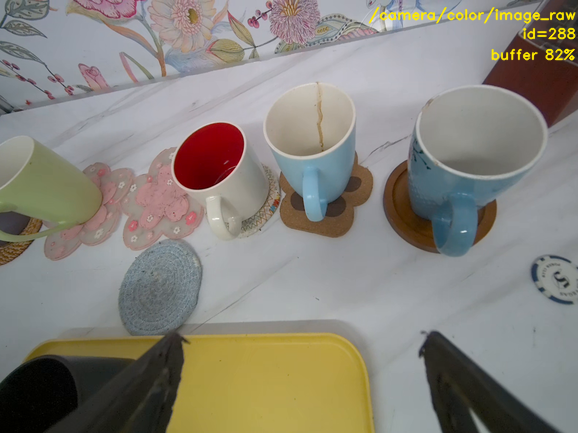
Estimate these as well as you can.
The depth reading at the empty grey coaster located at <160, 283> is 29.4 cm.
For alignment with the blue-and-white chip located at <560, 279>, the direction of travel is right.
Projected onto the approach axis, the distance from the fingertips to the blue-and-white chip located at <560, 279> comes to 10.4 cm.
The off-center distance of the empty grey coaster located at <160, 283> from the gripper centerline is 16.5 cm left.
